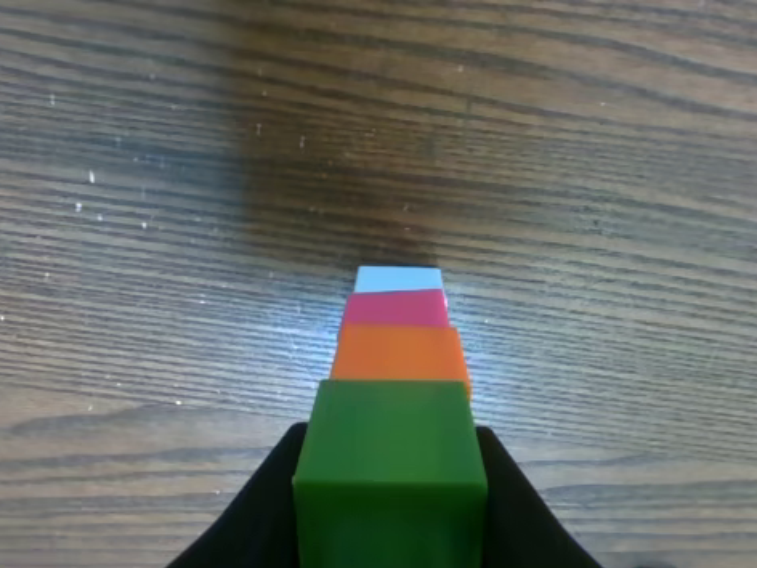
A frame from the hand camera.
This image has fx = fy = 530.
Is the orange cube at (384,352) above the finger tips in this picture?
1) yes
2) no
1)
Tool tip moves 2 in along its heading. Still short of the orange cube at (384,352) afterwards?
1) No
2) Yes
1)
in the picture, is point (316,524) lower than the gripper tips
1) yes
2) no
1)
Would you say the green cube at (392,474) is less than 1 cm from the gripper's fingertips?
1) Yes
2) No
2)
